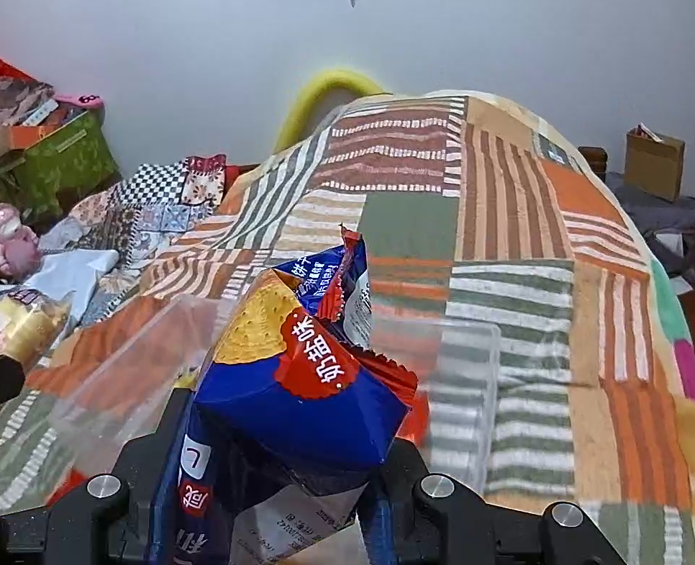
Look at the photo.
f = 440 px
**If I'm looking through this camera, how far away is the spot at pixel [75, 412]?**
Approximately 24.3 cm.

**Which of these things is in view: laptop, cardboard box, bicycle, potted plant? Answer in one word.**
Box

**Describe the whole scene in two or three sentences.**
A black gripper holds a crumpled snack bag above a clear plastic container. Behind it is a large mound covered by a patchwork cloth, against a plain pale wall. A green box full of assorted items sits to the left, and a brown cardboard box is on the right.

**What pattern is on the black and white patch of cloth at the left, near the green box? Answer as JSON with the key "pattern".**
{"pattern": "checkered"}

